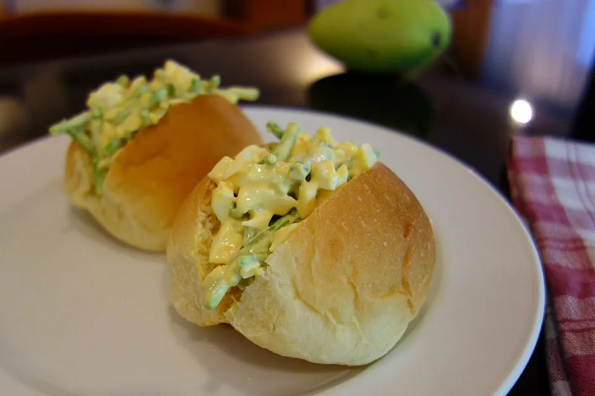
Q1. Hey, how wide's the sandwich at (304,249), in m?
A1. 0.079

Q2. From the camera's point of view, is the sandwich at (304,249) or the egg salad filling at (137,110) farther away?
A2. egg salad filling

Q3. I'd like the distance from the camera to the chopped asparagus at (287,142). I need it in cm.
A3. 23.4

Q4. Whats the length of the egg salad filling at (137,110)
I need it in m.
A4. 0.082

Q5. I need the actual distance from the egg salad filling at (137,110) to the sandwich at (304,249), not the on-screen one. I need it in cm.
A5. 10.5

